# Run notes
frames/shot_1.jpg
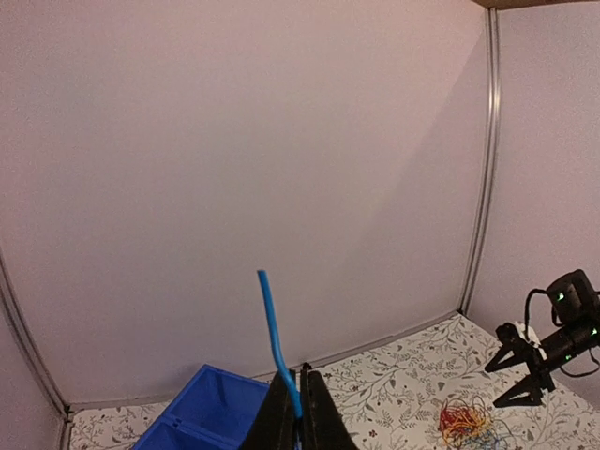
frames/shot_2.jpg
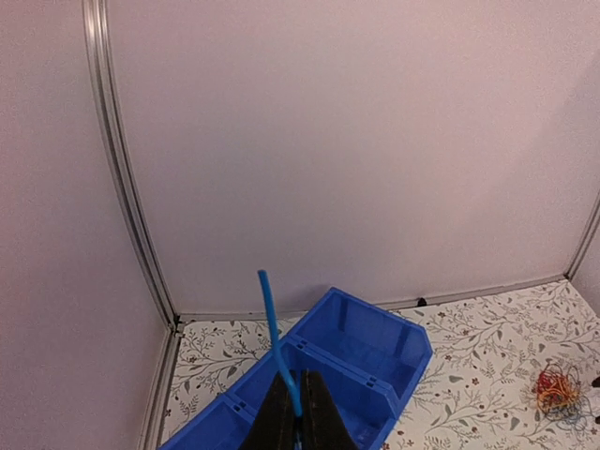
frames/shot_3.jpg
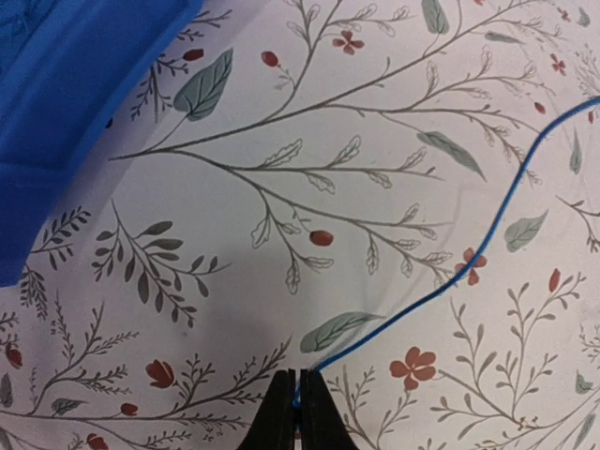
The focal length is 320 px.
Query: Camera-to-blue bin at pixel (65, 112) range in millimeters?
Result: 68
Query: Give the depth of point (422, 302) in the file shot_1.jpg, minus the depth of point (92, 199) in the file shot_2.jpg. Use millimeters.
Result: 416
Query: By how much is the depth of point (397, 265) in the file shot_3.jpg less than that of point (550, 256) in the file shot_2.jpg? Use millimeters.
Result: 614
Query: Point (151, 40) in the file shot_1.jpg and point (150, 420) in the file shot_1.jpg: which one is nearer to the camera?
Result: point (151, 40) in the file shot_1.jpg
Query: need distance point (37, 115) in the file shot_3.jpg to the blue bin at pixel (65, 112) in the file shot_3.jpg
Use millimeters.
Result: 10
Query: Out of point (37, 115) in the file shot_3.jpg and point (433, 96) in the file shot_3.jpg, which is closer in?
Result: point (37, 115) in the file shot_3.jpg
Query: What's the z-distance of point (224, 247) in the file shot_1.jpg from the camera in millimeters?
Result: 589
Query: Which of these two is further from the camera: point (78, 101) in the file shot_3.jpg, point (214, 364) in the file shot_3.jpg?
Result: point (214, 364) in the file shot_3.jpg
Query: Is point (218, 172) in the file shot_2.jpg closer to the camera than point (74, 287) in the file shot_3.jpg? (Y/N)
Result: N
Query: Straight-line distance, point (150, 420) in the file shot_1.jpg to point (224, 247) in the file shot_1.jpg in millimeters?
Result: 414
